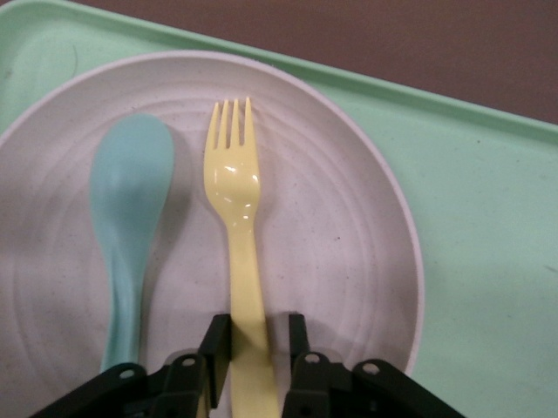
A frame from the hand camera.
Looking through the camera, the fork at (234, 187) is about 15.0 centimetres away.
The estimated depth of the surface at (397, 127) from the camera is 16.4 centimetres.
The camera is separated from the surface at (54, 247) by 15.6 centimetres.
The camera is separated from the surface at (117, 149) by 14.3 centimetres.
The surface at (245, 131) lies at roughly 15.3 centimetres from the camera.
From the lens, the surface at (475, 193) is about 16.2 centimetres away.
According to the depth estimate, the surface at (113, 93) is 14.9 centimetres from the camera.
